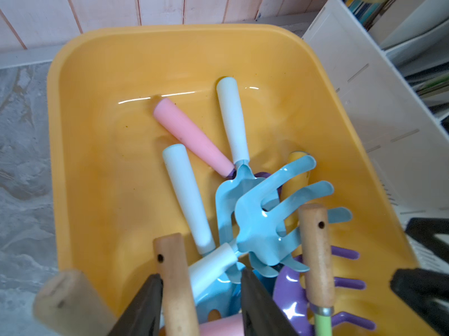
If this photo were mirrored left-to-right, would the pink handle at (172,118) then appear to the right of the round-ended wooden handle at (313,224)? yes
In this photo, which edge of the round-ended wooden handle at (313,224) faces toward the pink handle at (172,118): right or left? left
